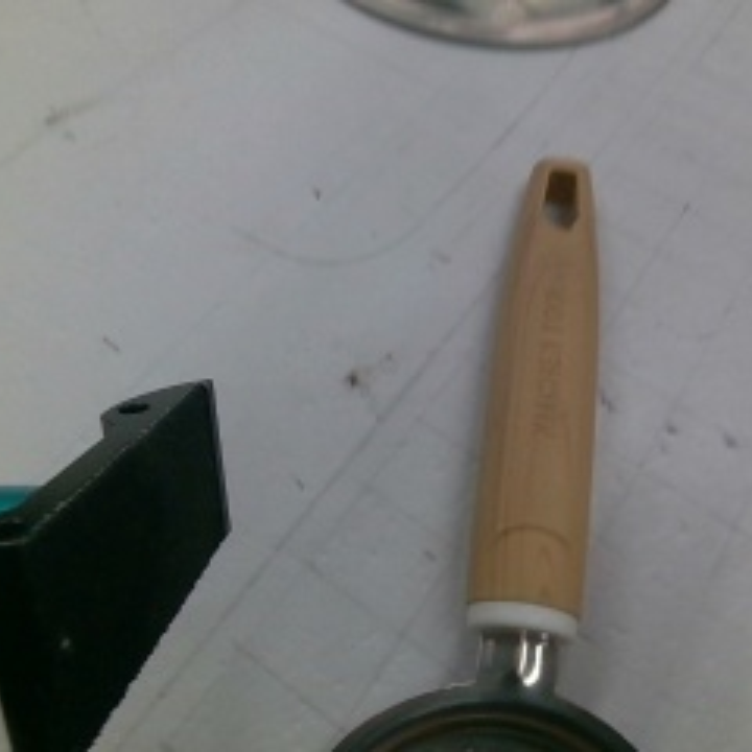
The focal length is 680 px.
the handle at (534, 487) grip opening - 22 mm
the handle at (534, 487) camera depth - 128 mm
